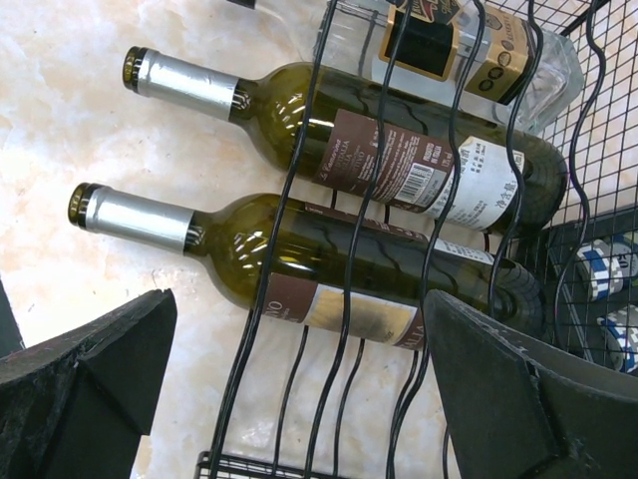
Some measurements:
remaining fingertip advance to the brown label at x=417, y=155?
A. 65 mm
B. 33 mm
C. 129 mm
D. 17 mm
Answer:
C
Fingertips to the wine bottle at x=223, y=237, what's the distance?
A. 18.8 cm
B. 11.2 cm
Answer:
B
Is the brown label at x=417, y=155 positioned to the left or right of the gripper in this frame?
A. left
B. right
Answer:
B
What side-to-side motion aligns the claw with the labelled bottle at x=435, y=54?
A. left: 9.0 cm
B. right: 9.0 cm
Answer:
B
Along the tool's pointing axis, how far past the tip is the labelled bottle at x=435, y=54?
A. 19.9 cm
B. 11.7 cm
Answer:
A
